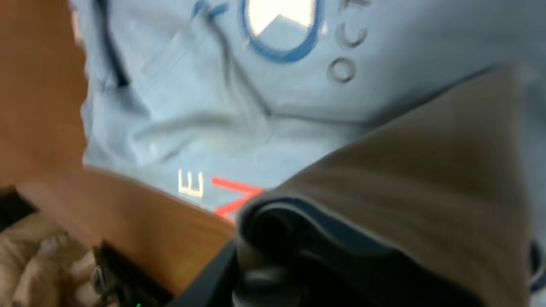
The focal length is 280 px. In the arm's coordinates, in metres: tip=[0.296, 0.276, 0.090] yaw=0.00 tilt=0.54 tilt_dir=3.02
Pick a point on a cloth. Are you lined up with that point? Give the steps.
Cloth: at (421, 190)
Spot straight below the gripper: (353, 159)
Gap right in the picture ≈ 0.041 m
Gap up in the picture ≈ -0.001 m
Picture right, in the arm's axes = (cos(yaw), sin(yaw)) = (cos(0.00), sin(0.00)) = (1.000, 0.000)
Picture up, in the arm's axes = (-sin(yaw), cos(yaw)) = (0.000, 1.000)
Move = gap right · picture right + gap up · picture up = 0.041 · (1.000, 0.000) + (-0.001) · (0.000, 1.000) = (0.041, -0.001) m
Target = tip + move = (0.296, 0.276) + (0.041, -0.001) = (0.337, 0.275) m
Length of the move = √(0.041² + (-0.001)²) = 0.041 m
Lined up (within 0.02 m)? 0.041 ≥ 0.02, so no
